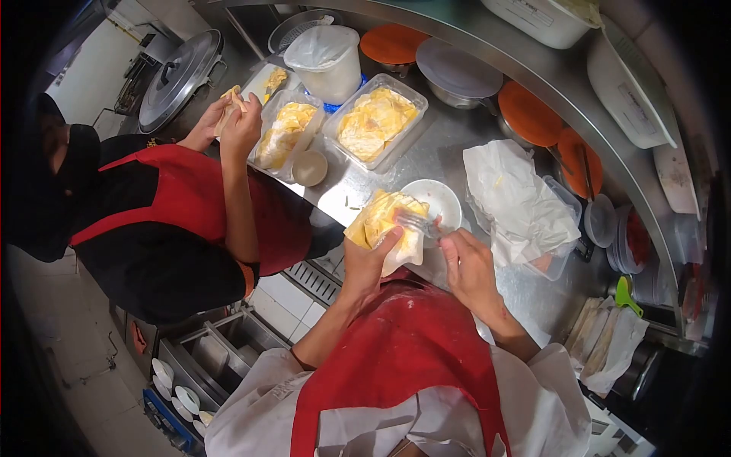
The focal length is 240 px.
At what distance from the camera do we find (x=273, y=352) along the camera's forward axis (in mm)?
336

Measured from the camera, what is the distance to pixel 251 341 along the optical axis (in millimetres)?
1313

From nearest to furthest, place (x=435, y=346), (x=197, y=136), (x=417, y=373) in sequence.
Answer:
(x=417, y=373) → (x=435, y=346) → (x=197, y=136)

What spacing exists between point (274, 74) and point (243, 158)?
0.458m

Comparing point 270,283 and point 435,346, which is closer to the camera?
point 435,346

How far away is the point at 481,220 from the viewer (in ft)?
1.555

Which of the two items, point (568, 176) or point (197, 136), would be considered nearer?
point (197, 136)

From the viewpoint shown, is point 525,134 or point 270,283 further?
point 270,283

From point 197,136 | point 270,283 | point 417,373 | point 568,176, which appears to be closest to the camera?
point 417,373

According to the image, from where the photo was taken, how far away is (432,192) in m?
0.533

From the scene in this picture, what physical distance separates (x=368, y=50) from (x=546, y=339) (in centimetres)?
98.9

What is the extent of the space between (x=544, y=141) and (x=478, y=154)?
0.215m

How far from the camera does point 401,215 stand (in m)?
0.306

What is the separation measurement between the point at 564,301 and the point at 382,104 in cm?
78.8

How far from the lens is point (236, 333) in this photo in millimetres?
1299

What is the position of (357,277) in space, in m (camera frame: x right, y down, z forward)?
(-0.014, 0.064, 0.322)

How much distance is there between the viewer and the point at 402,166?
574mm

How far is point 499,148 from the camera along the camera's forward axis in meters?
0.474

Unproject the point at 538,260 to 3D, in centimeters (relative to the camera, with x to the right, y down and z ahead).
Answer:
(44.4, 7.8, 49.0)

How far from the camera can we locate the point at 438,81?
0.458 metres

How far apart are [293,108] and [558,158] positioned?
73.7 cm

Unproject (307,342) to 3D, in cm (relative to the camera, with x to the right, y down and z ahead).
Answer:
(-10.2, 19.0, 35.8)

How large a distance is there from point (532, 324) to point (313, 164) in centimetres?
75.1
